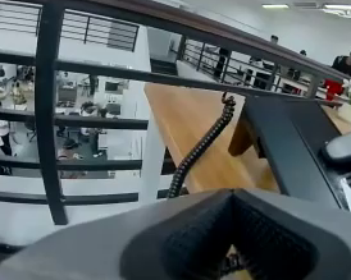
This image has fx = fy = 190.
> Determine whether the surface at x=102, y=207 is located at a distance greater than 0.58 metres from the camera.
Yes
> Checking: how far is the tilted phone at x=304, y=141 from my camera right now in meters?
The distance between the lens and the tilted phone at x=304, y=141 is 0.197 metres.
> Which lies at a shorter distance from the camera: the surface at x=178, y=183 or the surface at x=91, y=186?
Of the surface at x=178, y=183 and the surface at x=91, y=186, the one in front from the camera's view is the surface at x=178, y=183.
> What's the distance to the surface at x=129, y=123 from the camera position in meters?
The range from the camera to the surface at x=129, y=123 is 0.754 metres.
> Is the camera closer to the surface at x=303, y=18 than to the surface at x=166, y=12?
No
